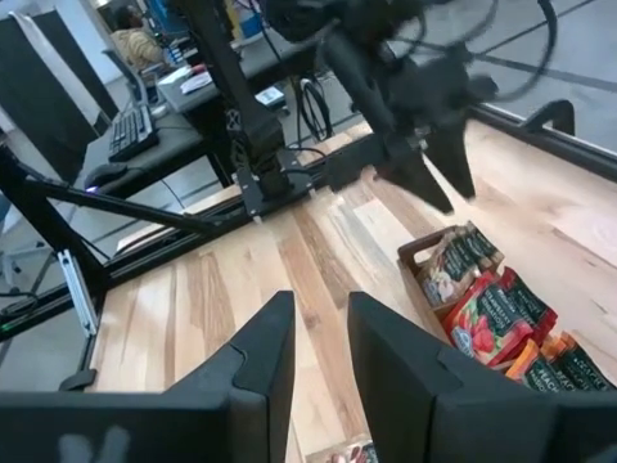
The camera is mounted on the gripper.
Operator: How much farther off is the spot at (x=50, y=344) than the spot at (x=594, y=340), in centimetres? No need to be exact.
Robot: 30 centimeters
Operator: How much farther off is the spot at (x=318, y=355) than the spot at (x=410, y=385), in centimetres? No need to be exact.
Robot: 39 centimeters
